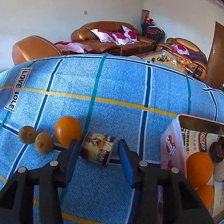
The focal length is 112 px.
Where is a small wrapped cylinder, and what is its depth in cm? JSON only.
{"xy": [98, 150], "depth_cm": 10.4}
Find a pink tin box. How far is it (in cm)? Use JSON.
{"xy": [171, 146], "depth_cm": 10.0}
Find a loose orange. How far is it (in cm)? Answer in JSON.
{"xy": [68, 131], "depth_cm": 12.3}
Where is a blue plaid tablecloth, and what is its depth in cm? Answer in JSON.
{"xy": [114, 90], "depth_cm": 15.9}
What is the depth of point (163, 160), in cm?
11.1
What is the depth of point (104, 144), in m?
0.107
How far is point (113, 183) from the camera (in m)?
0.104
